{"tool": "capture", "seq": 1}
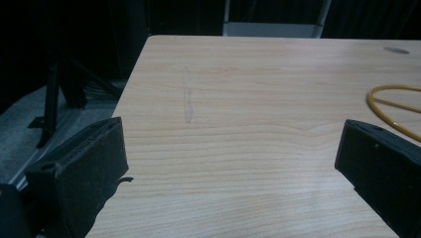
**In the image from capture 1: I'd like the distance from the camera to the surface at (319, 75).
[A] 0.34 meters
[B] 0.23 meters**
A

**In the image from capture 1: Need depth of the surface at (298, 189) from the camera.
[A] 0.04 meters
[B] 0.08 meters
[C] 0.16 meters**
C

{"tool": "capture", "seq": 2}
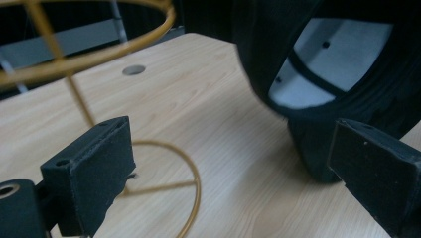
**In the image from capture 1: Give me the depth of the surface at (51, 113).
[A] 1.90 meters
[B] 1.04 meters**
B

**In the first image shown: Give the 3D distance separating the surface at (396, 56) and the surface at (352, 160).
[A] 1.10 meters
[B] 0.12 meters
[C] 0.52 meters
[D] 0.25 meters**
C

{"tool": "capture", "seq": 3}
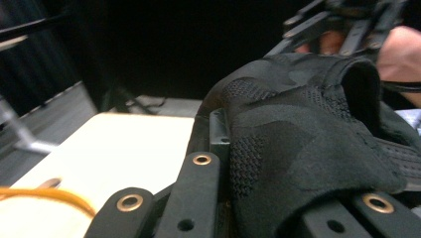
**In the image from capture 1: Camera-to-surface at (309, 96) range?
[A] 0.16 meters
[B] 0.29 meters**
B

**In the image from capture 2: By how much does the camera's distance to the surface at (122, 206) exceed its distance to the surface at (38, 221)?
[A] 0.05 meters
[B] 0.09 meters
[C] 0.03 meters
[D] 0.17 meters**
D

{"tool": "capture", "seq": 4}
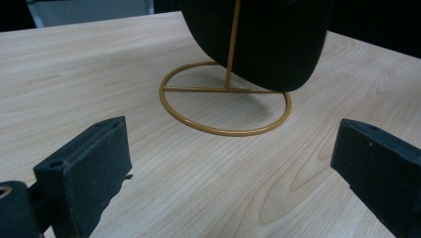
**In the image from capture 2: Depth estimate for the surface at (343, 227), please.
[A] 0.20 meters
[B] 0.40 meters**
A

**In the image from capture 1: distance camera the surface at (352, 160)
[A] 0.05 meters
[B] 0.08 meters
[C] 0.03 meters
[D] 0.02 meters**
B

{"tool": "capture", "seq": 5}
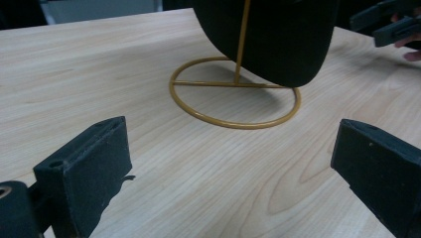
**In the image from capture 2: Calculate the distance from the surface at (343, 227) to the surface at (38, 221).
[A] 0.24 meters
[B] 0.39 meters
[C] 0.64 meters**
A

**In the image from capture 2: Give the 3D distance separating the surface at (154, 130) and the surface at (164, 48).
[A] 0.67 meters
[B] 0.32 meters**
B

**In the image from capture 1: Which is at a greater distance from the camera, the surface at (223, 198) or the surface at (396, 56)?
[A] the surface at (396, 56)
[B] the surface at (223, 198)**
A

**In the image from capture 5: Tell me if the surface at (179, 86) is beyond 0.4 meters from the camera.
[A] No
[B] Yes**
A

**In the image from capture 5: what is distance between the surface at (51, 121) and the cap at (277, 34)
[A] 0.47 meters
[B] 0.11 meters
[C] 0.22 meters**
C

